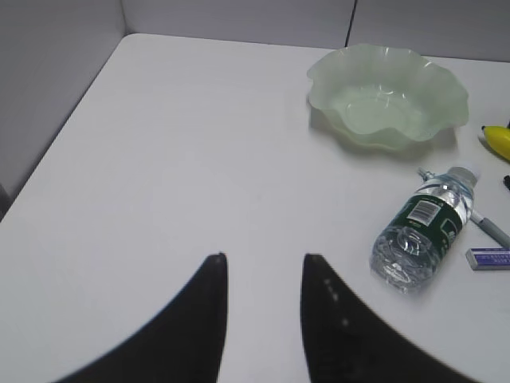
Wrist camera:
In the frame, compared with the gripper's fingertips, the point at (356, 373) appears lower.
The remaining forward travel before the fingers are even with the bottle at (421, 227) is 23cm.
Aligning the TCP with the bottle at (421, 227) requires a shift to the right.
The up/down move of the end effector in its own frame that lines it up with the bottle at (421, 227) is 10cm down.
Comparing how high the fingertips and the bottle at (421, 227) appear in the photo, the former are lower.
